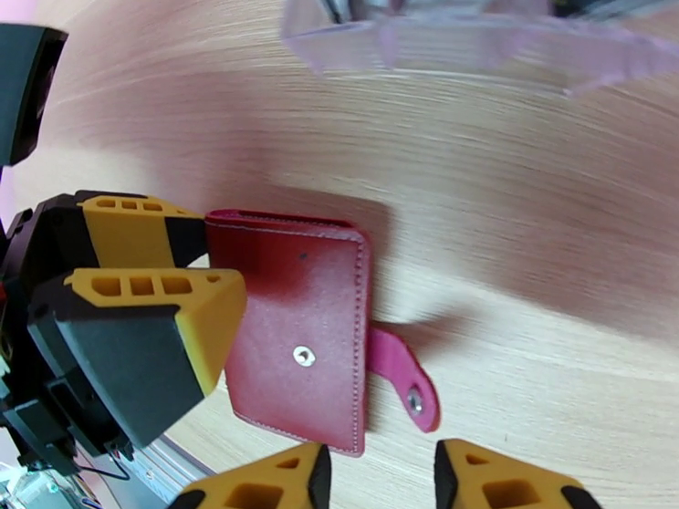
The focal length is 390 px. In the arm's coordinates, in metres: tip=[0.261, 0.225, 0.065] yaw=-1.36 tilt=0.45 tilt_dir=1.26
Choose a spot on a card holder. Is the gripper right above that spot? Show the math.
Card holder: at (308, 347)
Where the gripper would land: (444, 357)
Gap right in the image ~ -0.052 m
Gap up in the image ~ 0.000 m
Image right, in the arm's axes = (cos(yaw), sin(yaw)) = (cos(-1.36), sin(-1.36)) = (0.209, -0.978)
Image up, in the arm's axes = (-sin(yaw), cos(yaw)) = (0.978, 0.209)
Move = gap right * image right + gap up * image up = -0.052 * (0.209, -0.978) + 0.000 * (0.978, 0.209) = (-0.011, 0.051) m
Target = tip + move = (0.261, 0.225) + (-0.011, 0.051) = (0.250, 0.276) m
Distance to move = sqrt((-0.011)**2 + 0.051**2) = 0.052 m
Lined up (within 0.02 m)? 0.052 >= 0.02, so no
